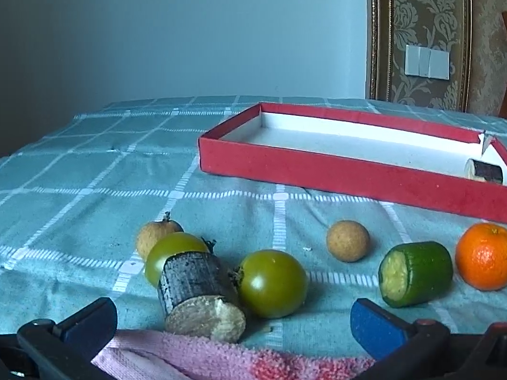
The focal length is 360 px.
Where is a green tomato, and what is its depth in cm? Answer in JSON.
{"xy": [272, 279], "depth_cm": 16.0}
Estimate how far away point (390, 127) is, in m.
0.416
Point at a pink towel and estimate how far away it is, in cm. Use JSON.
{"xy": [161, 365], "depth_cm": 13.0}
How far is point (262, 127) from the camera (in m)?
0.477
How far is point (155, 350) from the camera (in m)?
0.137
